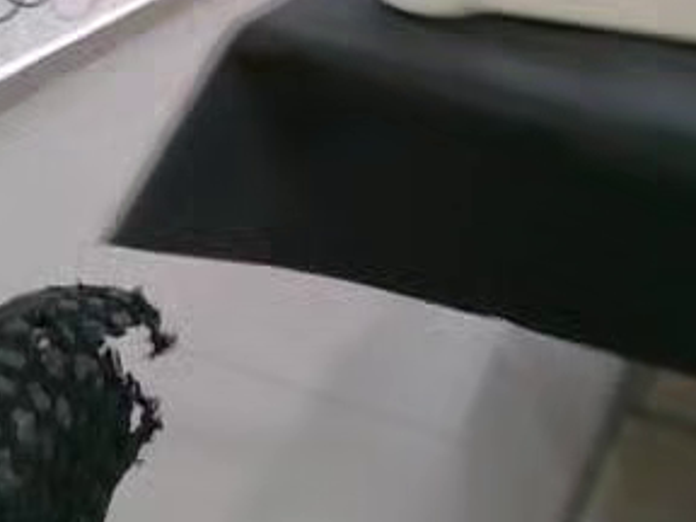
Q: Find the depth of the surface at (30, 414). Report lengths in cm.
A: 7.7 centimeters
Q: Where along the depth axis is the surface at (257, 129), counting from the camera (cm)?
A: 43.1 centimeters
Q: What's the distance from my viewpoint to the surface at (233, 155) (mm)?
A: 441 millimeters
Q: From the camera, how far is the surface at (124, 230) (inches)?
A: 18.5 inches
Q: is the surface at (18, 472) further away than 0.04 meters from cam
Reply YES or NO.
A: YES
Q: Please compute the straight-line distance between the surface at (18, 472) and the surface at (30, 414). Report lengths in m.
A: 0.006 meters
